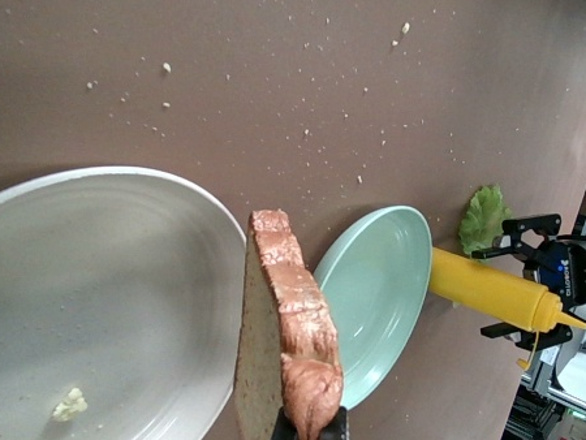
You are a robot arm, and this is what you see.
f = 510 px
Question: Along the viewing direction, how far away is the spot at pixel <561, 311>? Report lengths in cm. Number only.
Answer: 43.8

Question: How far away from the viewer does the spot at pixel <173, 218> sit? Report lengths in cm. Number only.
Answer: 25.7

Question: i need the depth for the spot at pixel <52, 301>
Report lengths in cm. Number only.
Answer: 23.1

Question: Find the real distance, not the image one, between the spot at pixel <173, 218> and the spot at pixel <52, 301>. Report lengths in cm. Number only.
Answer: 6.5

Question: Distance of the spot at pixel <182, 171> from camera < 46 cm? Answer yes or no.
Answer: yes

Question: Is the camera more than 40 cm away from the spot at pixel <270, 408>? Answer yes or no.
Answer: no

